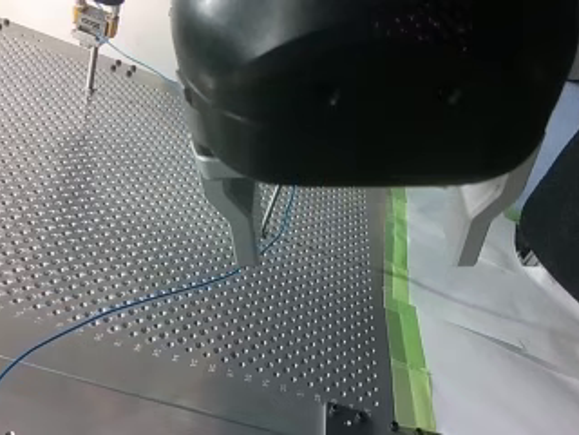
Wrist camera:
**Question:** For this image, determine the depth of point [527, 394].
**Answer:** 728mm

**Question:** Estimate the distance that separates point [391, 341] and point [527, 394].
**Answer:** 204mm

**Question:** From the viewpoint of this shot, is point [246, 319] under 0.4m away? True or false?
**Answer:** false

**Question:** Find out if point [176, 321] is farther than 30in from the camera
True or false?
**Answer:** false

